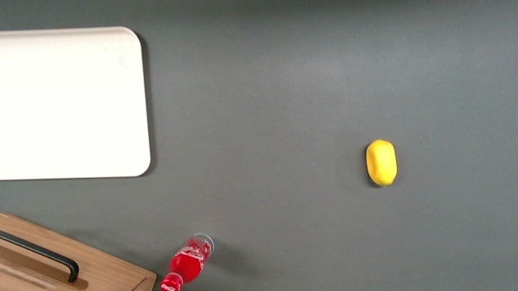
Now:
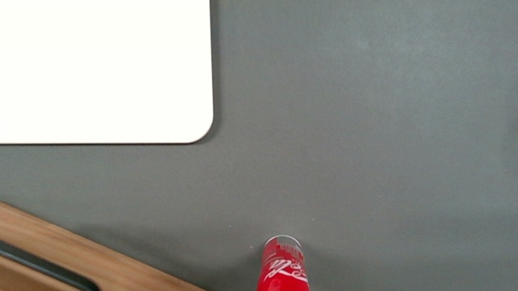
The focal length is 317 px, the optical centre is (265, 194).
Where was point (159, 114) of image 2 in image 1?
[117, 158]
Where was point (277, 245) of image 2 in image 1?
[192, 239]
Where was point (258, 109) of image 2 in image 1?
[178, 154]
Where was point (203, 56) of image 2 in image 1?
[142, 122]
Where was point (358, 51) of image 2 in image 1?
[239, 116]
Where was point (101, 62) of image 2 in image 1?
[80, 127]
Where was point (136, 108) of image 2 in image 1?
[102, 155]
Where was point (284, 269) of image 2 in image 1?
[185, 251]
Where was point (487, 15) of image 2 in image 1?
[316, 93]
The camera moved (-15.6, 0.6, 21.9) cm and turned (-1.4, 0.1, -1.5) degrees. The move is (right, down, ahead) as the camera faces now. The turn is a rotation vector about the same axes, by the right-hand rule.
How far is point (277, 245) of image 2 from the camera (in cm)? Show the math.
In image 1: (192, 239)
Lens distortion: small
Without the rotation = (192, 239) rotated by (1.4, -0.1, 1.5) degrees = (191, 229)
Disparity in x = 191 - 277 = -86 px
Pixels from centre = 191 - 265 = -74 px
Depth = (focal length · move right - pixels from centre · move ahead) / disparity = (317 · (-15.6) - (-74) · 21.9) / (-86) = (-4945.2 - (-1620.6)) / (-86) = -3324.6 / (-86) = 38.7 cm
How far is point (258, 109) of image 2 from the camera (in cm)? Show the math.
In image 1: (178, 154)
Lens distortion: small
Without the rotation = (178, 154) rotated by (1.4, -0.1, 1.5) degrees = (178, 144)
Disparity in x = 178 - 258 = -80 px
Pixels from centre = 178 - 265 = -87 px
Depth = (focal length · move right - pixels from centre · move ahead) / disparity = (317 · (-15.6) - (-87) · 21.9) / (-80) = (-4945.2 - (-1905.3)) / (-80) = -3039.9 / (-80) = 38.0 cm
